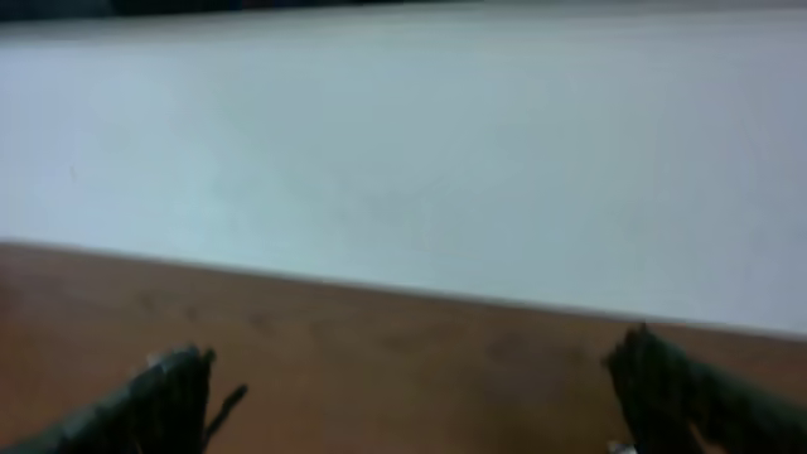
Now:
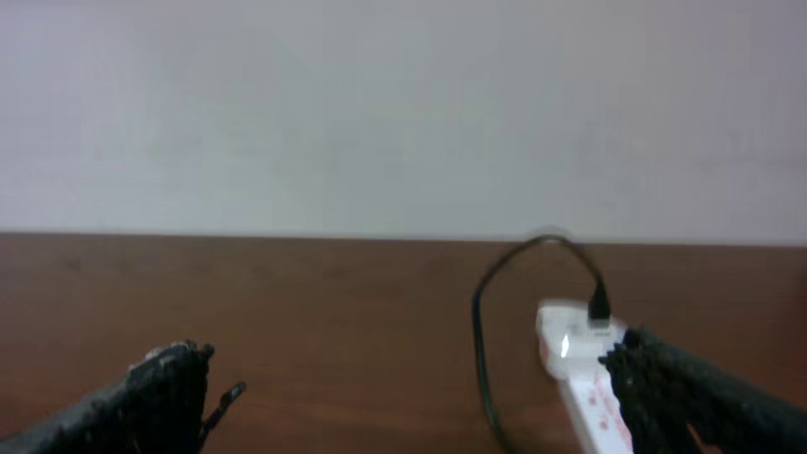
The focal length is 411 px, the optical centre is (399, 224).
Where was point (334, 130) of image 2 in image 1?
[396, 191]
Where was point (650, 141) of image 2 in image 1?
[775, 228]
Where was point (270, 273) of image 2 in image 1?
[327, 339]
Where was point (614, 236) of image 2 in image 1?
[710, 321]
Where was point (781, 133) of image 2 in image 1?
out of view
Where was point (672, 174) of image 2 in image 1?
[801, 265]
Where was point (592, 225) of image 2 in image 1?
[683, 306]
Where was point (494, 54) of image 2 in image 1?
[585, 122]
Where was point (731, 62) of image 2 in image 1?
out of view
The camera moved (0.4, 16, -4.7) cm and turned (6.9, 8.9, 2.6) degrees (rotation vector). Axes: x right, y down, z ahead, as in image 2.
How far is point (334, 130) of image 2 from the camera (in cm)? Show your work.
Match in image 1: (396, 191)
Lens distortion: small
Without the rotation = (396, 191) rotated by (-6.9, -8.9, -2.6) degrees = (331, 242)
Disparity in y = 242 - 130 = 112 px
Pixels from centre = 242 - 224 = 18 px
Depth = (focal length * move down - pixels from centre * move ahead) / disparity = (411 * 16 - 18 * (-4.7)) / 112 = (6576 - (-84.6)) / 112 = 6660.6 / 112 = 59.5 cm
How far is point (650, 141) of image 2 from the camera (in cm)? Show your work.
Match in image 1: (775, 228)
Lens distortion: small
Without the rotation = (775, 228) rotated by (-6.9, -8.9, -2.6) degrees = (674, 261)
Disparity in y = 261 - 141 = 120 px
Pixels from centre = 261 - 224 = 37 px
Depth = (focal length * move down - pixels from centre * move ahead) / disparity = (411 * 16 - 37 * (-4.7)) / 120 = (6576 - (-173.9)) / 120 = 6749.9 / 120 = 56.2 cm
